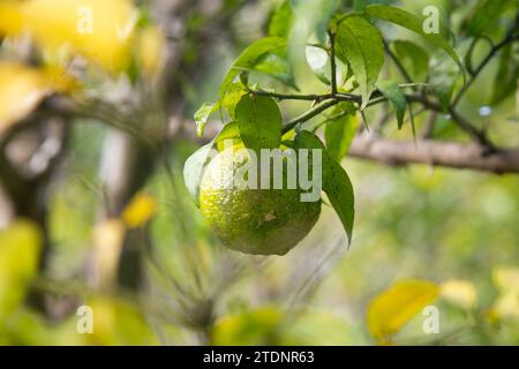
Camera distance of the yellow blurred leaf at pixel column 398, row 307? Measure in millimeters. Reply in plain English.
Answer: From the viewpoint of this photo, the yellow blurred leaf at pixel column 398, row 307 is 884 mm away.
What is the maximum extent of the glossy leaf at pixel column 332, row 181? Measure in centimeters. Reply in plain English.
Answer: The real-world length of the glossy leaf at pixel column 332, row 181 comes to approximately 6.5 cm.
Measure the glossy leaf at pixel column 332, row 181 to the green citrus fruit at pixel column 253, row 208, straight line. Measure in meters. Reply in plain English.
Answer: Taking depth into account, the glossy leaf at pixel column 332, row 181 and the green citrus fruit at pixel column 253, row 208 are 0.047 m apart.
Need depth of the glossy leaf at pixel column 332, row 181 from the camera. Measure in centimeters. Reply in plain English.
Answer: In camera coordinates, the glossy leaf at pixel column 332, row 181 has a depth of 63.1 cm.
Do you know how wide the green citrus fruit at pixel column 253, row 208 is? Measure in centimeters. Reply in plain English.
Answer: A grasp on the green citrus fruit at pixel column 253, row 208 requires a jaw opening of about 6.4 cm.
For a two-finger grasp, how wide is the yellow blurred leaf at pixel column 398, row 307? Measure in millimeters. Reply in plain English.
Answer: The yellow blurred leaf at pixel column 398, row 307 has a width of 28 mm.
